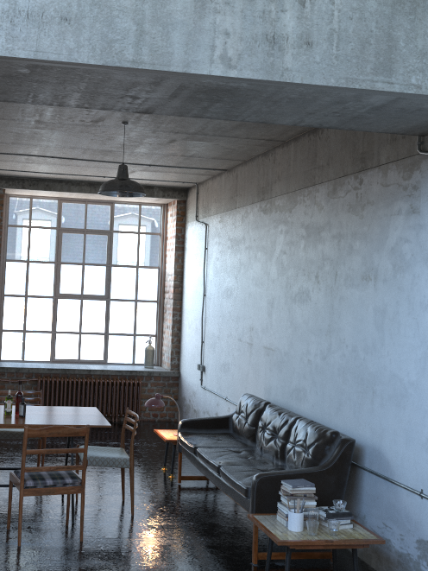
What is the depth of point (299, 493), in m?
5.84
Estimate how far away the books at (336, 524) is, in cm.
582.4
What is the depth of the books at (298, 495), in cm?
584.9
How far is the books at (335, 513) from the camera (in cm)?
582.9
